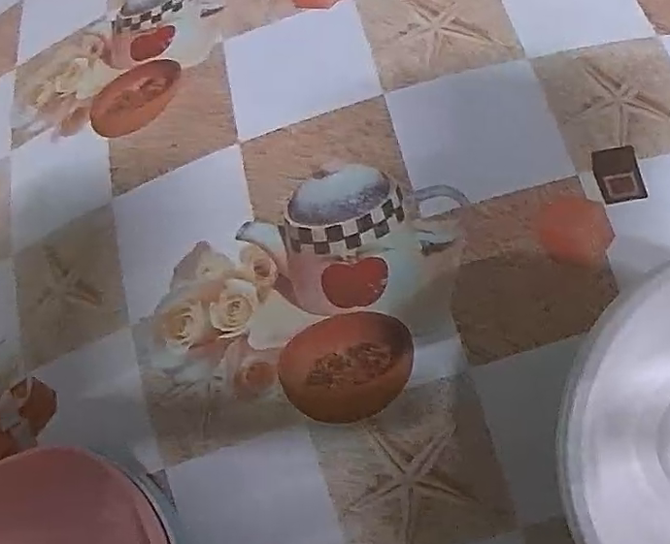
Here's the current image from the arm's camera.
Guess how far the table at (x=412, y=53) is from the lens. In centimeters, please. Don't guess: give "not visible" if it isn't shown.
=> 24.1
